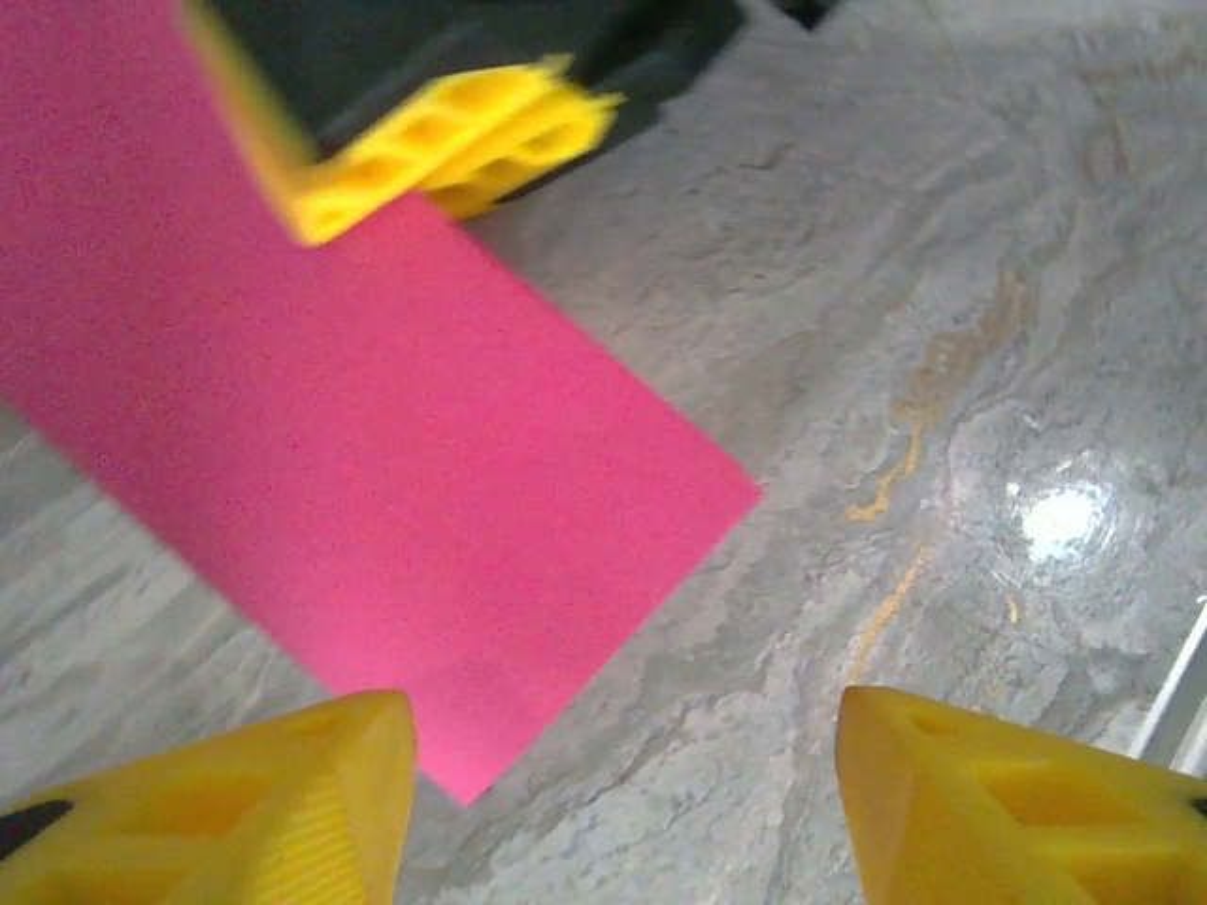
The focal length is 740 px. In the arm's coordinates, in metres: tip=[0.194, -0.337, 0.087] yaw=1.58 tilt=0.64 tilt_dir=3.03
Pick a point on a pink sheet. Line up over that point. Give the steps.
Pink sheet: pixel (446, 500)
Going straight down, the gripper lands at: (595, 675)
Error right in the image ≈ -0.032 m
Error up in the image ≈ 0.036 m
Image right, in the arm's axes = (cos(yaw), sin(yaw)) = (cos(1.58), sin(1.58)) = (-0.009, 1.000)
Image up, in the arm's axes = (-sin(yaw), cos(yaw)) = (-1.000, -0.009)
Move = error right * image right + error up * image up = -0.032 * (-0.009, 1.000) + 0.036 * (-1.000, -0.009) = (-0.036, -0.032) m
New position = tip + move = (0.194, -0.337) + (-0.036, -0.032) = (0.158, -0.369) m
Distance to move = sqrt((-0.036)^2 + (-0.032)^2) = 0.048 m
Lined up already (within 0.02 m)? 0.048 >= 0.02, so no
